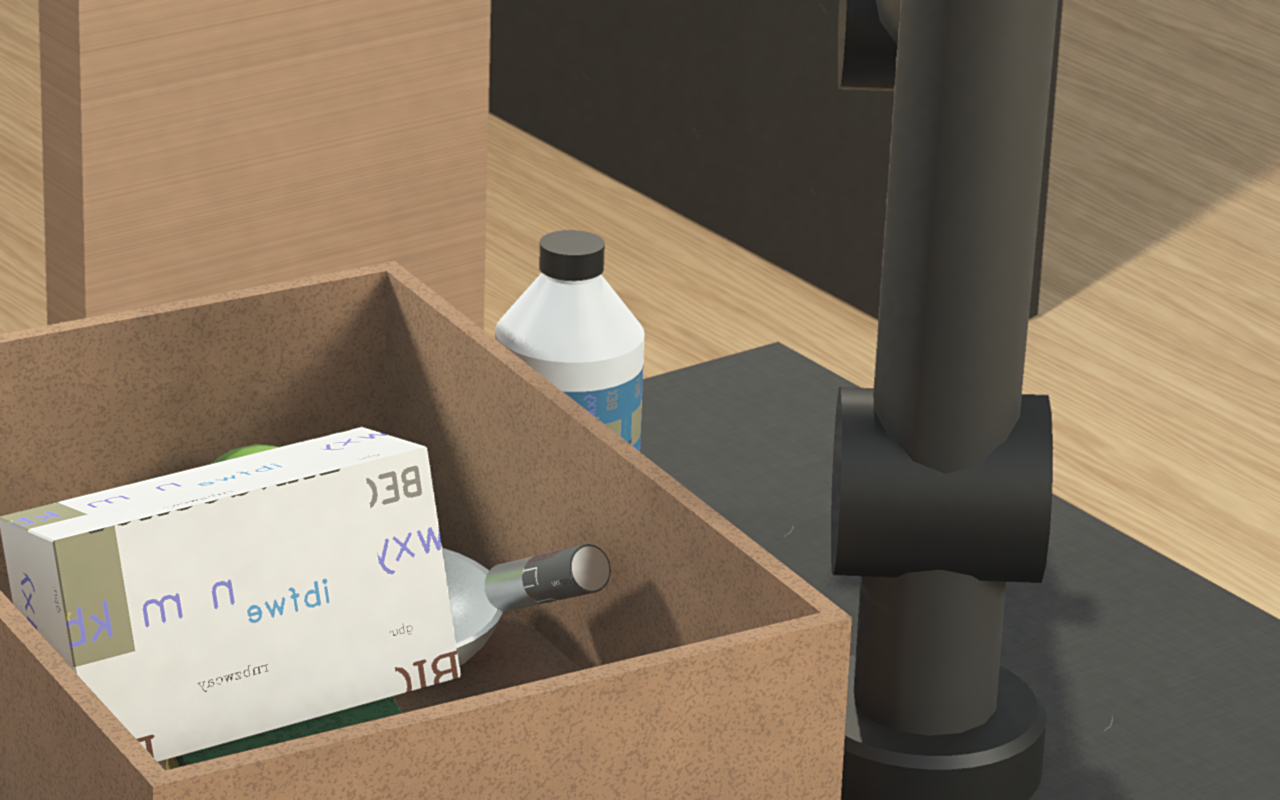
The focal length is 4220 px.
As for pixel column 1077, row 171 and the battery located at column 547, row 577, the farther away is pixel column 1077, row 171.
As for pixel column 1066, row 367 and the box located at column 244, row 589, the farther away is pixel column 1066, row 367.
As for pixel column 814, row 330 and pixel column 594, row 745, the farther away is pixel column 814, row 330.
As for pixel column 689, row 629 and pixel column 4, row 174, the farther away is pixel column 4, row 174.
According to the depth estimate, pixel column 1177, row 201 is 13.7 feet from the camera.
